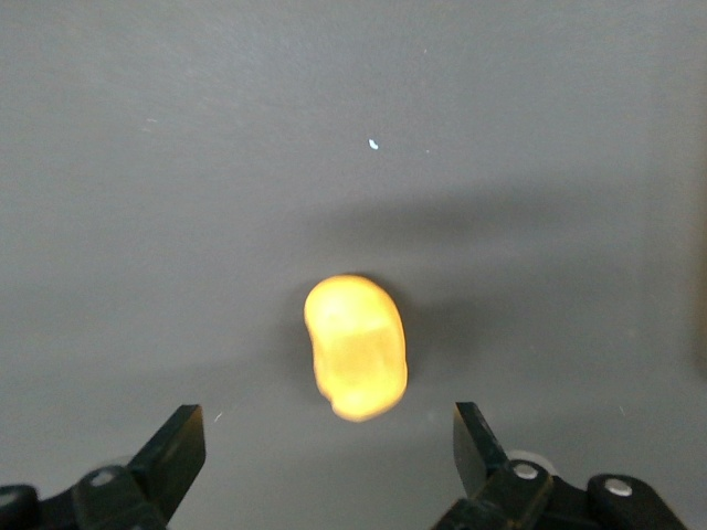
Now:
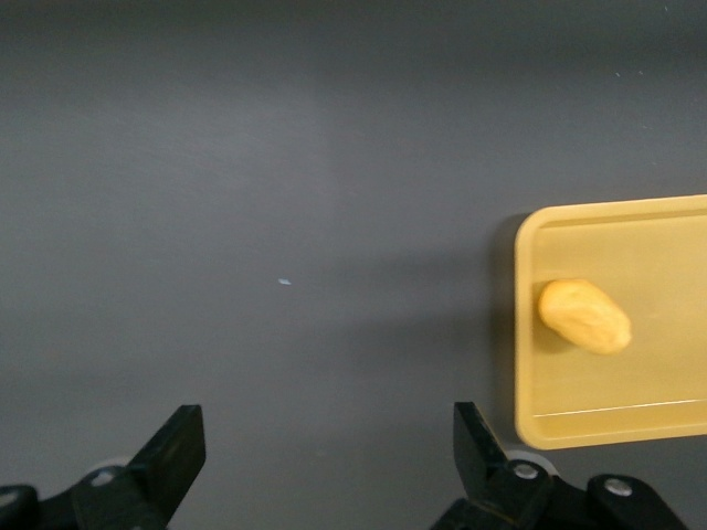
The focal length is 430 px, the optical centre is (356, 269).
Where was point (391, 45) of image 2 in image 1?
out of view
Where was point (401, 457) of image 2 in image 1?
[550, 419]
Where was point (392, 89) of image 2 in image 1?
out of view
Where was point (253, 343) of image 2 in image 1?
[322, 255]
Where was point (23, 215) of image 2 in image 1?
out of view
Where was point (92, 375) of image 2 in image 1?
[72, 320]
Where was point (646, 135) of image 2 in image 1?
out of view
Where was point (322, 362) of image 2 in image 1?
[433, 280]
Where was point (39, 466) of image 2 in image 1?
[15, 456]
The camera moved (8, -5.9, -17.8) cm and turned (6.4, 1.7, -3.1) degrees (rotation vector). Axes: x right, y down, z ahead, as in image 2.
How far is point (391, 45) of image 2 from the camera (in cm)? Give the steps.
In image 1: out of view, so can't triangulate
Depth by eye ≈ 41.0 cm
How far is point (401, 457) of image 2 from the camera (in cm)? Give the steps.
In image 1: (550, 419)
Lens distortion: small
Without the rotation = (550, 419) rotated by (-6.4, -1.7, 3.1) degrees = (534, 483)
Disparity in x = 534 - 401 = 133 px
Pixels from centre = 534 - 356 = 178 px
Depth = (focal length · move right - pixels from centre · move ahead) / disparity = (430 · 8 - 178 · (-17.8)) / 133 = (3440 - (-3168.4)) / 133 = 6608.4 / 133 = 49.7 cm
